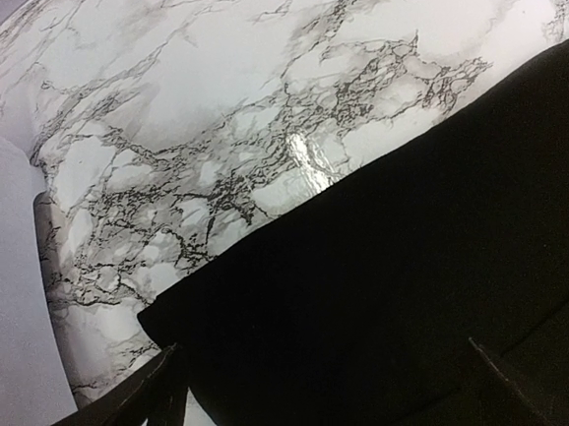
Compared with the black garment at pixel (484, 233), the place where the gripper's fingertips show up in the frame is lower.
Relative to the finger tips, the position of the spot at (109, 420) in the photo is lower.
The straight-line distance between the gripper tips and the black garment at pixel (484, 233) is 0.129 m.
